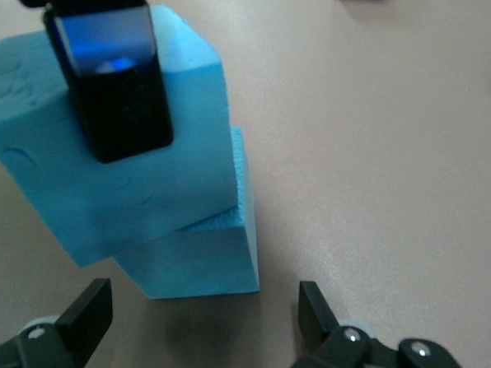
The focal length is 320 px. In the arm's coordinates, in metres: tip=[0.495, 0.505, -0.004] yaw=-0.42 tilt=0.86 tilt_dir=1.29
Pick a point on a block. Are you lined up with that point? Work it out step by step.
Block: at (101, 209)
Spot straight below the gripper: (208, 287)
Error right in the picture ≈ -0.020 m
Error up in the picture ≈ -0.002 m
Picture right, in the arm's axes = (cos(yaw), sin(yaw)) = (cos(-0.42), sin(-0.42)) = (0.913, -0.408)
Picture up, in the arm's axes = (-sin(yaw), cos(yaw)) = (0.408, 0.913)
Move = error right * picture right + error up * picture up = -0.020 * (0.913, -0.408) + (-0.002) * (0.408, 0.913) = (-0.019, 0.006) m
Target = tip + move = (0.495, 0.505) + (-0.019, 0.006) = (0.476, 0.511) m
Distance to move = sqrt((-0.019)^2 + 0.006^2) = 0.01992 m
Lined up (within 0.02 m)? 0.01992 < 0.02, so yes
